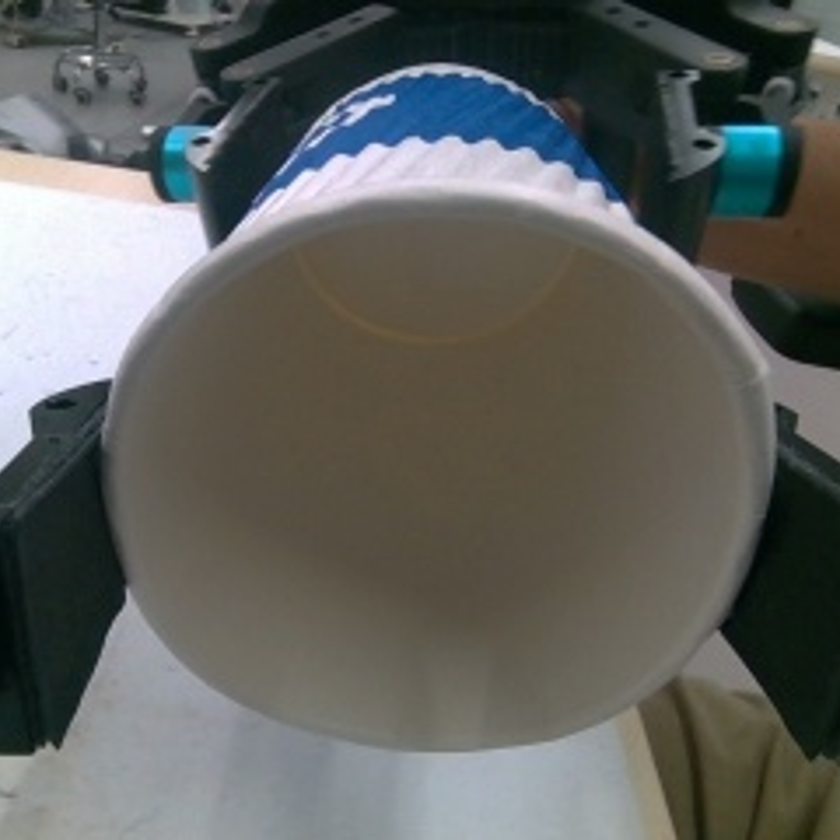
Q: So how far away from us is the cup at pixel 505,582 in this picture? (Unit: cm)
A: 9.4 centimetres
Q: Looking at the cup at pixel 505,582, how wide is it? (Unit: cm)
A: 6.8 centimetres
